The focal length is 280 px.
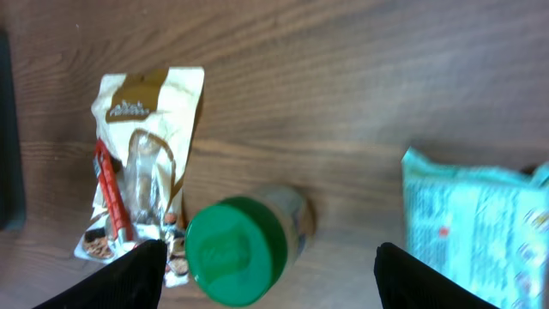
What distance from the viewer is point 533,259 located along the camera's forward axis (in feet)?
0.506

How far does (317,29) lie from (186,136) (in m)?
0.158

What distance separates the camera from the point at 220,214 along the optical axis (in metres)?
0.168

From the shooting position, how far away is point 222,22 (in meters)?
0.261

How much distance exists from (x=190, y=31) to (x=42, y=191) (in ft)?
1.165

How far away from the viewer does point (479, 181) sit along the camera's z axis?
162 millimetres

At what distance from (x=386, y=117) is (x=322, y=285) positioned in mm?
148

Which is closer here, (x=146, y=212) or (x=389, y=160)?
(x=389, y=160)

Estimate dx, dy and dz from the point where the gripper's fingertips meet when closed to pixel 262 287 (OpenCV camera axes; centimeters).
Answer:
(-0.5, 4.1, 6.2)

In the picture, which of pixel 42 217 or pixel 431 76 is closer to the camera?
pixel 431 76

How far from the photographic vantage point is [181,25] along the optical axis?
283 millimetres

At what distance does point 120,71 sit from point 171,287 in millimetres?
257

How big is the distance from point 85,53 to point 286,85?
0.287m

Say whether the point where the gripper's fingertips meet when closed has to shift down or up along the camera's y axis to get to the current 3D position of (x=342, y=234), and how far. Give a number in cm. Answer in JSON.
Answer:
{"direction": "down", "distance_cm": 3.1}

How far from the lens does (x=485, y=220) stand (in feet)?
0.528

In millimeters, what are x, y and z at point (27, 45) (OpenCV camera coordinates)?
(-367, -163, 415)

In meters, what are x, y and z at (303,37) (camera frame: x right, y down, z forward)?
(0.026, -0.095, 0.228)

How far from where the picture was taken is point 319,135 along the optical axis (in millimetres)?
227

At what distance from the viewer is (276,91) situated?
242mm

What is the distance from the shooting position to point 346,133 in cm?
21.8

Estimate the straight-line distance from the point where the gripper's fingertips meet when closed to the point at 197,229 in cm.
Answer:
9.1

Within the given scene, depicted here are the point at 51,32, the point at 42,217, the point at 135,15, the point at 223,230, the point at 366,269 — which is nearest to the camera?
the point at 223,230

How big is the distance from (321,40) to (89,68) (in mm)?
303

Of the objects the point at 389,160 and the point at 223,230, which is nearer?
the point at 223,230

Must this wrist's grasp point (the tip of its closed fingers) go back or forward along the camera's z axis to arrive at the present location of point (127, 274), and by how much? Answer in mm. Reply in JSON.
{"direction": "back", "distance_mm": 23}

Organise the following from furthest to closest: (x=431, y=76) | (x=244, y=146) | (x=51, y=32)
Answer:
(x=51, y=32) → (x=244, y=146) → (x=431, y=76)

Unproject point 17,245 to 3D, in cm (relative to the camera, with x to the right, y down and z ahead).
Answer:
(-43.0, 15.7, 46.7)
